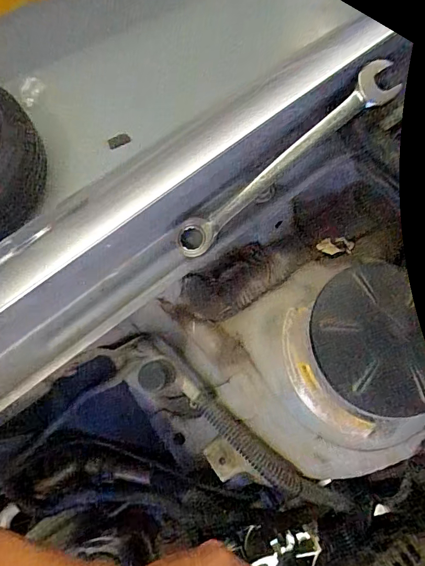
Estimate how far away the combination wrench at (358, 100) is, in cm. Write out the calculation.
Edge pixels: (178, 239), (392, 63)
True size parallel to the image plane ≈ 18.3 cm
Apparent size = sqrt((392 - 178)^2 + (239 - 63)^2) = 277 px
Focal length ≈ 410 px
Distance = focal length * true size / apparent size = 410 * 18.3 / 277 = 27.1 cm
